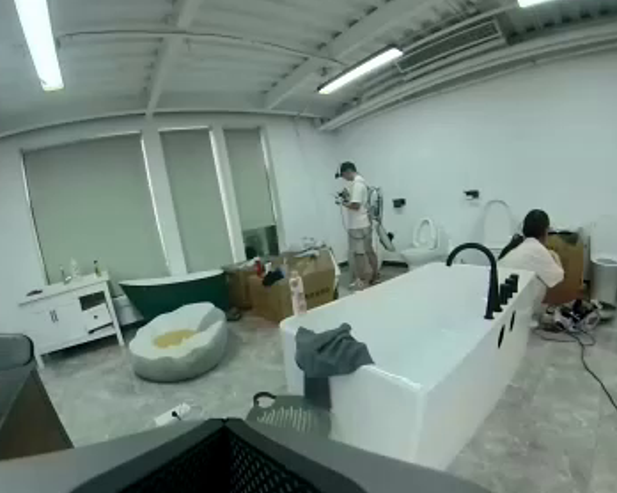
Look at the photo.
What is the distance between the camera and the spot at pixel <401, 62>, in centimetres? 307cm
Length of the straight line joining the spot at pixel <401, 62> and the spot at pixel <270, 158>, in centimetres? 221cm
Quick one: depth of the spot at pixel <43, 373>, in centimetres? 156cm
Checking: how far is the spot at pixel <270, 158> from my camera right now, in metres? 4.13m
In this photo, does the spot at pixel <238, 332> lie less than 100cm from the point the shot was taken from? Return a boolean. false
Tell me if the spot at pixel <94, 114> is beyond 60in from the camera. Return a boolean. true
